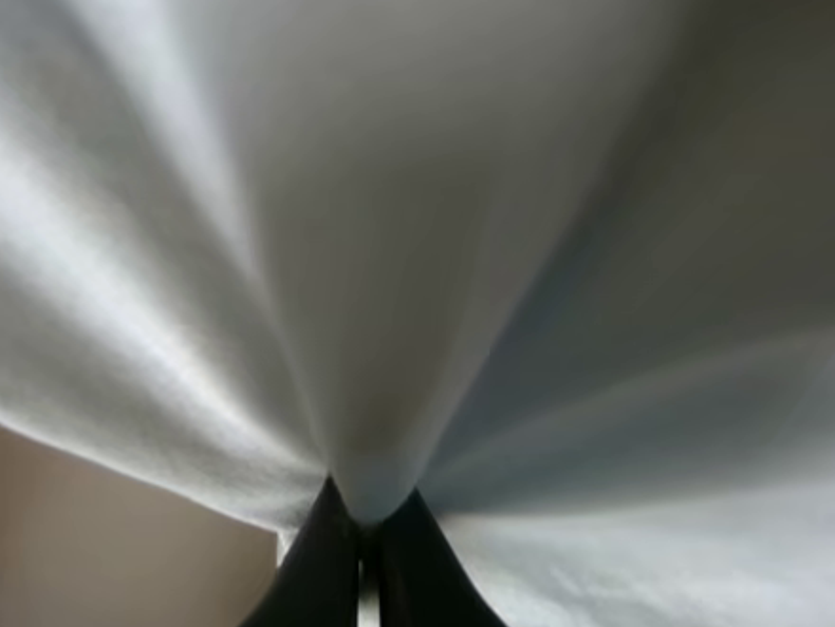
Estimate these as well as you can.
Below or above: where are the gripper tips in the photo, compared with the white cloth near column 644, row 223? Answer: Below.
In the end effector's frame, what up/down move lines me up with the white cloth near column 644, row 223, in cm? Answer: Up 4.7 cm.
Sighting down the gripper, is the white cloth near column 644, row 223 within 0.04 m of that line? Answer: No.
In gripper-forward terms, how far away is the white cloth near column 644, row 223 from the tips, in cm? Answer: 0.6 cm.
